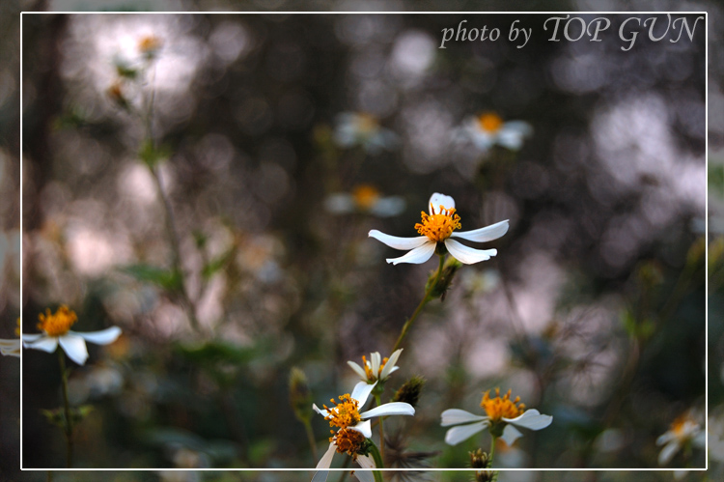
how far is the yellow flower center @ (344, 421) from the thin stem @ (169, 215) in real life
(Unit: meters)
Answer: 0.110 meters
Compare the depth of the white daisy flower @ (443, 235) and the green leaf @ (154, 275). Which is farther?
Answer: the green leaf
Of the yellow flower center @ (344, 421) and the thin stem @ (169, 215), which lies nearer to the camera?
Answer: the yellow flower center
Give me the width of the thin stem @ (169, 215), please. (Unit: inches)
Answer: 0.1 inches
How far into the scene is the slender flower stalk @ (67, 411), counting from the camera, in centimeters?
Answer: 17.3 centimeters
